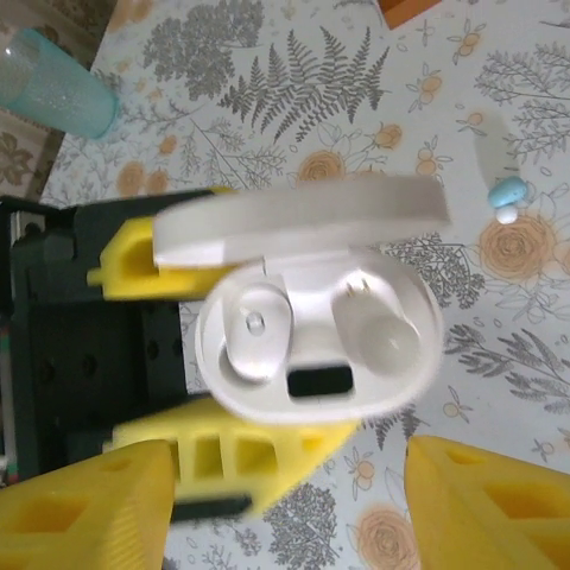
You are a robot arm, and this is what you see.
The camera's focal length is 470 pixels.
How far ahead, along the approach direction, is the charging case at [315, 344] from the gripper fingers, in millimeters? No need to be exact.
Approximately 23 millimeters.

Estimate the sideways and vertical offset of the charging case at [315, 344] from the gripper's line of sight. Answer in millimeters. No need to be exact.
Correction is 6 millimeters right and 13 millimeters up.

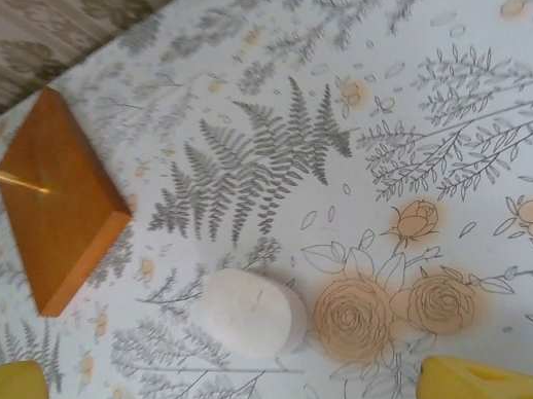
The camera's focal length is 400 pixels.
How far ahead, along the approach direction, is the white oval charging case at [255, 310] from the gripper fingers, in millimeters? No need to be exact.
Approximately 97 millimeters.

